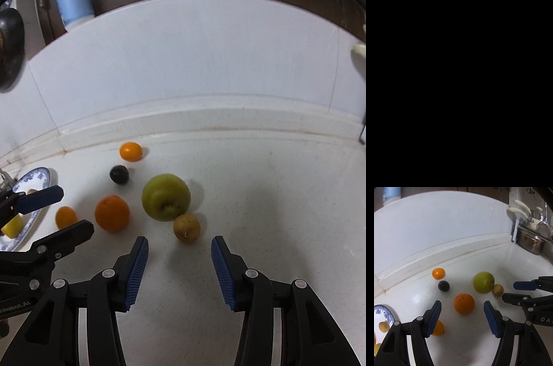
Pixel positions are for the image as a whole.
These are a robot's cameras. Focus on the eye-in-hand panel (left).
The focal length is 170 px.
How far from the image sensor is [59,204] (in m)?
0.226

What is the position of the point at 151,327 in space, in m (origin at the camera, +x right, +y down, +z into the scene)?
(-0.027, 0.123, 0.108)

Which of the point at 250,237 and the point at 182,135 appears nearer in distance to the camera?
the point at 250,237

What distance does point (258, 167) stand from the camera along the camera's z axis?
0.222 metres

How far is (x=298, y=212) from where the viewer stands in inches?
6.56

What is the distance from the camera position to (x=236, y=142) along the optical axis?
0.265 m

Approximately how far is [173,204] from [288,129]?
265mm

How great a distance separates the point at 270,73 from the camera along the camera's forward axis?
8.51 inches

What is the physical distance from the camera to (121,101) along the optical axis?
27.3cm

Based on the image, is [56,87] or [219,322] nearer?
[219,322]

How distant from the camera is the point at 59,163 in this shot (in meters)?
0.312

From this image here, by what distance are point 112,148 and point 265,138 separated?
0.275 metres

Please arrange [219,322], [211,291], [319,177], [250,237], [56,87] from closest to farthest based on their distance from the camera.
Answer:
1. [219,322]
2. [211,291]
3. [250,237]
4. [319,177]
5. [56,87]

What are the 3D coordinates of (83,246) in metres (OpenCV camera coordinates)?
(-0.117, 0.073, 0.171)

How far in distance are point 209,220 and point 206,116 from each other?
0.593 feet

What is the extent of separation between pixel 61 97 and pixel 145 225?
0.304 m

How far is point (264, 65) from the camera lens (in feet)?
0.683

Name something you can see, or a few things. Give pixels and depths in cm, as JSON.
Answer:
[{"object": "green apple", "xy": [166, 196], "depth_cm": 15.5}, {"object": "small brown-yellow fruit", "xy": [186, 227], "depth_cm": 15.0}]
